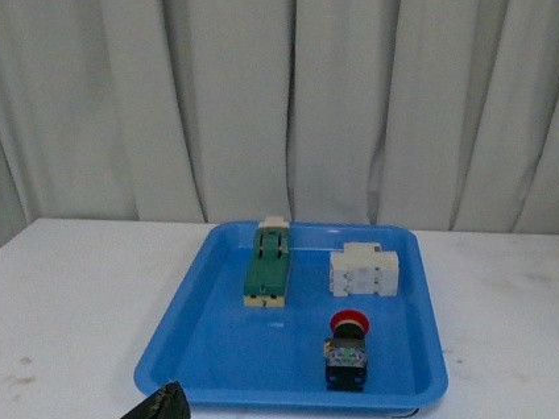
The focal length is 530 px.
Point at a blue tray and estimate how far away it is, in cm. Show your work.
Pixel: (236, 356)
Edge pixels: (166, 311), (434, 322)
Size in the image = √((434 - 166)² + (322 - 311)²) = 268 px
Actual size ≈ 26.2 cm
Depth = focal length × actual size / size in the image = 530 × 26.2 / 268 = 51.8 cm
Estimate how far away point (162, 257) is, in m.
0.67
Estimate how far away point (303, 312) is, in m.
0.57
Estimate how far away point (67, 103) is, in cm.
64.7
